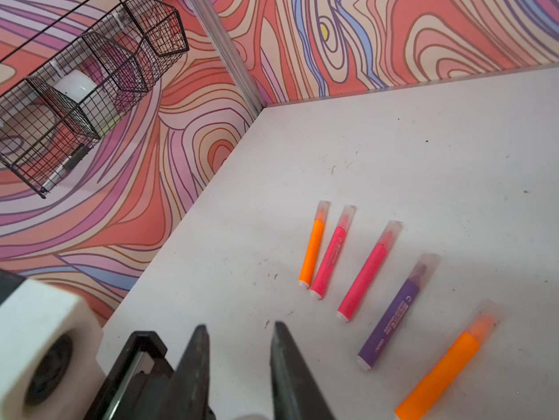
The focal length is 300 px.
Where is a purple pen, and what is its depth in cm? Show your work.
Location: (372, 350)
Edge pixels: (361, 366), (433, 254)
Apparent size = √((433 - 361)² + (366 - 254)²) = 133 px
Actual size ≈ 14.2 cm
Distance from the camera = focal length × actual size / apparent size = 300 × 14.2 / 133 = 32.0 cm
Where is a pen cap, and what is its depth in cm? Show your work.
Location: (425, 267)
Edge pixels: (415, 284), (433, 254)
Apparent size = √((433 - 415)² + (284 - 254)²) = 35 px
Actual size ≈ 3.9 cm
Distance from the camera = focal length × actual size / apparent size = 300 × 3.9 / 35 = 33.4 cm
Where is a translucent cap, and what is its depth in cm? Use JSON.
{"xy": [324, 204], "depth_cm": 47.6}
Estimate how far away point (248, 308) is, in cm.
42.6
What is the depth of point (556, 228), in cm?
30.0
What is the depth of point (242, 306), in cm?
43.5
